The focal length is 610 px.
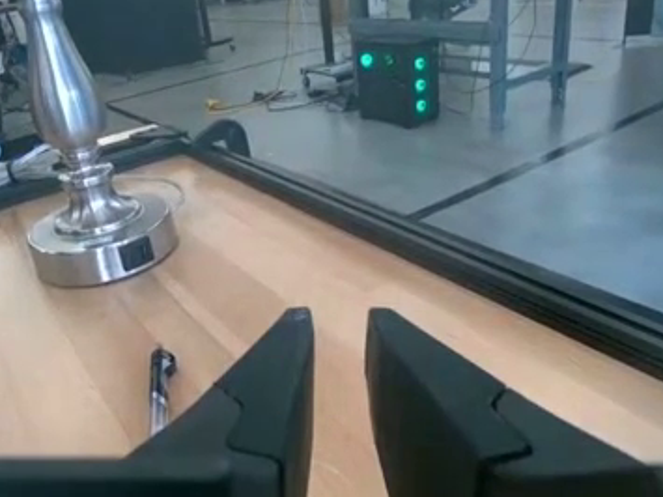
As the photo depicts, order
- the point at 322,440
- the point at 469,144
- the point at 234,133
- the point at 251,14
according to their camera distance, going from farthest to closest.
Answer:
the point at 251,14 > the point at 469,144 > the point at 234,133 > the point at 322,440

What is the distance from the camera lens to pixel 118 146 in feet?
2.484

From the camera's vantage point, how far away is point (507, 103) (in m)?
3.396

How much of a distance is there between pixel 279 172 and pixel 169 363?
30.9 centimetres

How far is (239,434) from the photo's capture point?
6.2cm

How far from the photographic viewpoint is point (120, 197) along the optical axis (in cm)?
50.9

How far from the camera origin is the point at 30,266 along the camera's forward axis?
51.6 centimetres

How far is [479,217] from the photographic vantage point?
225.8cm

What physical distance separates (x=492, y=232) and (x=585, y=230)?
0.988 ft

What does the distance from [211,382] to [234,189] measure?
1.018ft

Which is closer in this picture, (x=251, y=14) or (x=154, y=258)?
(x=154, y=258)

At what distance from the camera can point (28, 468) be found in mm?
33

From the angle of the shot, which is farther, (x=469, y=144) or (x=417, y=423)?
(x=469, y=144)

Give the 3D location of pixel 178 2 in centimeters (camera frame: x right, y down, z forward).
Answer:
(-97.9, -156.6, 375.9)

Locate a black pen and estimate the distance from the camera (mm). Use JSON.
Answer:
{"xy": [157, 385], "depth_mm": 347}

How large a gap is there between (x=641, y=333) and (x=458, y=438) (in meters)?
0.326

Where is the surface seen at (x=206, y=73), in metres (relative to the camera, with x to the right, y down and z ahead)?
(-0.840, -1.166, 3.968)

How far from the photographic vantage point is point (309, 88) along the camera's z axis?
148.44 inches
